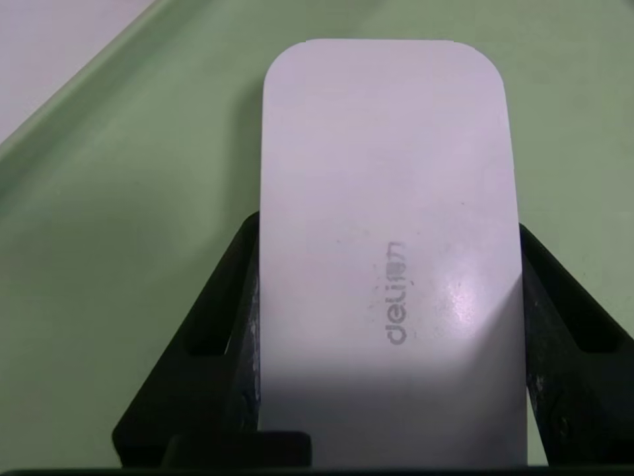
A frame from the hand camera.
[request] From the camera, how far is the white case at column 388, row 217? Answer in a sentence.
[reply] The distance between the camera and the white case at column 388, row 217 comes out to 10.5 cm.
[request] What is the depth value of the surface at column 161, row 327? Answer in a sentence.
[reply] The surface at column 161, row 327 appears at a camera distance of 12.4 cm.
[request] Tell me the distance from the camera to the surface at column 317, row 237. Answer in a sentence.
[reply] In this image, the depth of the surface at column 317, row 237 is roughly 10.5 cm.
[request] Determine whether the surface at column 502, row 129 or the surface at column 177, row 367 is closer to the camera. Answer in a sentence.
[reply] Out of the surface at column 502, row 129 and the surface at column 177, row 367, closest to the camera is the surface at column 177, row 367.
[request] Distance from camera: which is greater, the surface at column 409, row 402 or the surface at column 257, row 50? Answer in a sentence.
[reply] Between the surface at column 409, row 402 and the surface at column 257, row 50, the greater distance from the camera belongs to the surface at column 257, row 50.
